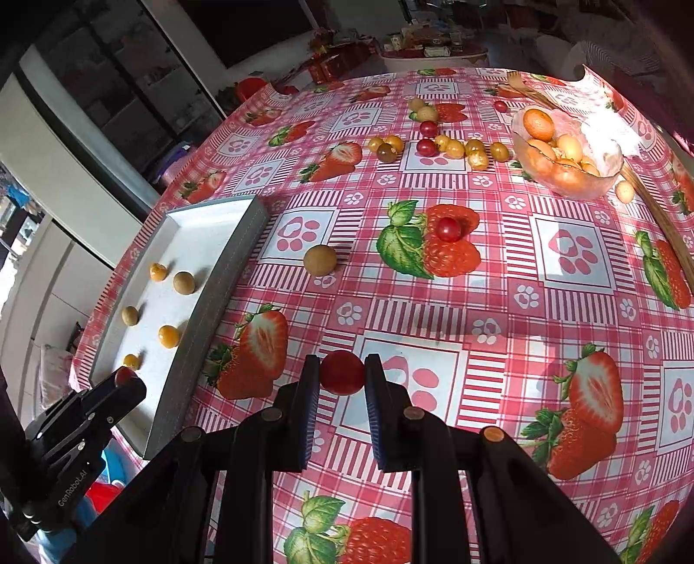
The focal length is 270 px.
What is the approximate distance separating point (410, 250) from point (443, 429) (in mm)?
156

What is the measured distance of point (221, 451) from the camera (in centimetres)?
6.5

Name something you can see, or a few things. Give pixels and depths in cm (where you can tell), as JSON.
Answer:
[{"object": "brownish round fruit", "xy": [320, 259], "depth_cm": 20.5}, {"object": "table", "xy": [573, 303]}]

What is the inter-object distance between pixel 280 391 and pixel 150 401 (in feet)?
0.764

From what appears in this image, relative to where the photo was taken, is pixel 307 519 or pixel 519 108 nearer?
pixel 307 519

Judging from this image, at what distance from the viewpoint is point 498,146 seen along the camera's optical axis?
8.03 inches

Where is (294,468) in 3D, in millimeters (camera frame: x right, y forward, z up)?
(-13, 62, -48)

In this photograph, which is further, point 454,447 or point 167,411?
point 167,411

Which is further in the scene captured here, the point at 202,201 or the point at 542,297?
the point at 202,201

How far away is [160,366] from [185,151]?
4.646 ft

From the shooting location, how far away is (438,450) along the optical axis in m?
0.061

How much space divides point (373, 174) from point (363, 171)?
0.015 m

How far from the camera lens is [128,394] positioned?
0.424ft

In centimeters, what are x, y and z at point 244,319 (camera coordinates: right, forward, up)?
(-8.6, 22.8, -2.1)

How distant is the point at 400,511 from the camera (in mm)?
118

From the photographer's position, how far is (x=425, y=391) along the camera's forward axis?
152mm

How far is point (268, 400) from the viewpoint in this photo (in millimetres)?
184

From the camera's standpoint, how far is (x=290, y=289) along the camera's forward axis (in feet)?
0.745
